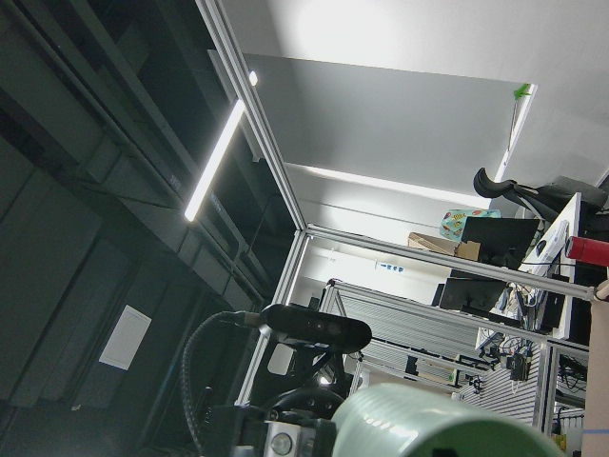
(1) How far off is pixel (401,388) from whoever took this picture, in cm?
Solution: about 22 cm
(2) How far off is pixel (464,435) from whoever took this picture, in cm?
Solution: about 22 cm
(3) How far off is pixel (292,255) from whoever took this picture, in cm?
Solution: about 147 cm
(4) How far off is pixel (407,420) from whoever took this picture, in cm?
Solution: about 17 cm
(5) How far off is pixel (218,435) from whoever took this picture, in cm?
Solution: about 26 cm
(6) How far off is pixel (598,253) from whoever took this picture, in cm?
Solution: about 120 cm
